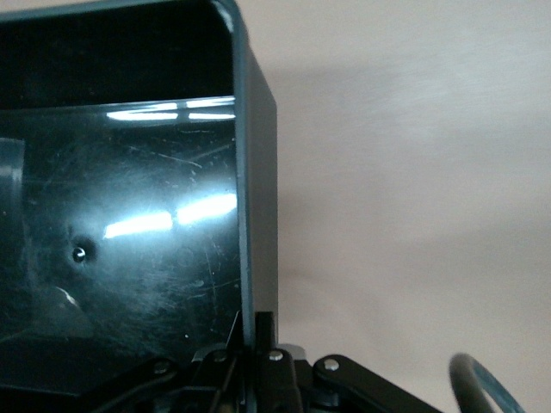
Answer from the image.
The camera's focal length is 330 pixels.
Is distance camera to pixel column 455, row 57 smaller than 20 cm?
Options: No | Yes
No
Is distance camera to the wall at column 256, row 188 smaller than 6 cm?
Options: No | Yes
No
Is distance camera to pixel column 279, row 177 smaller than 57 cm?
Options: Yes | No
Yes
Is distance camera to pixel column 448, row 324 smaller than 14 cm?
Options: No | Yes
No
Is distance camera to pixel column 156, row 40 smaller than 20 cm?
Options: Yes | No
Yes
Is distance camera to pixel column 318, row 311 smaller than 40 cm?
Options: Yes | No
Yes
